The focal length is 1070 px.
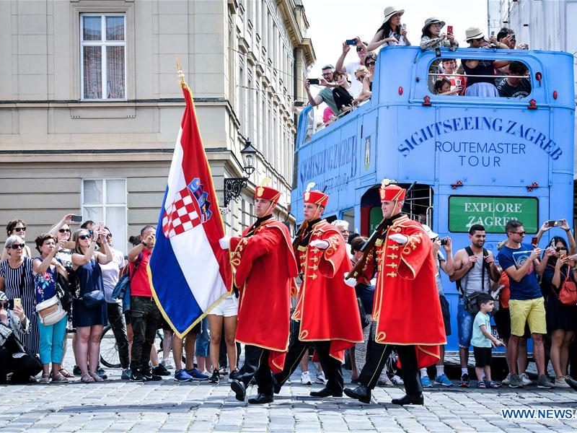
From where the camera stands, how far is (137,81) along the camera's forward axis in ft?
78.5

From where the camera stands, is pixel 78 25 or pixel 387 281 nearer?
pixel 387 281

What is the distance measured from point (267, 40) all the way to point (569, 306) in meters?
27.5

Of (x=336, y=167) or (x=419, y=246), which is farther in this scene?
(x=336, y=167)

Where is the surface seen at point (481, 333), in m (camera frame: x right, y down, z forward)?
(1.98, 1.20, 10.98)

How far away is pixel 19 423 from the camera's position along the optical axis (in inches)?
304

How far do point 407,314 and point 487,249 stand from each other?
3026 millimetres

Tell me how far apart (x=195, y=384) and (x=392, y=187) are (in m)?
3.20

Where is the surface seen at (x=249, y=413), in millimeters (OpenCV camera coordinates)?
(-305, 1531, 8297)

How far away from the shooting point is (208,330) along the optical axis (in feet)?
40.7

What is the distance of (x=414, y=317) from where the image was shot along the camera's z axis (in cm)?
922

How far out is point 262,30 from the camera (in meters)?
35.5

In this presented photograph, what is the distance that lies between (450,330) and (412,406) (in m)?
2.53

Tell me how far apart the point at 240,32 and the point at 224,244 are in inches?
774

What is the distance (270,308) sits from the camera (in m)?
9.22

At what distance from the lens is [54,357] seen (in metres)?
11.4

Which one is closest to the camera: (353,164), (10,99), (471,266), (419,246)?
(419,246)

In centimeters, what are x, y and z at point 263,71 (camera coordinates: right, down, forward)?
(-82, -474, 3503)

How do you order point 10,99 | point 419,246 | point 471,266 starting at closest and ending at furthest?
point 419,246
point 471,266
point 10,99

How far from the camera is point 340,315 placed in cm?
982

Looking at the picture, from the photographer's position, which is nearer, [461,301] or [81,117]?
[461,301]

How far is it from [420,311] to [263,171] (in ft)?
86.1

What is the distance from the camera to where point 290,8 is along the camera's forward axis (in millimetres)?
44906
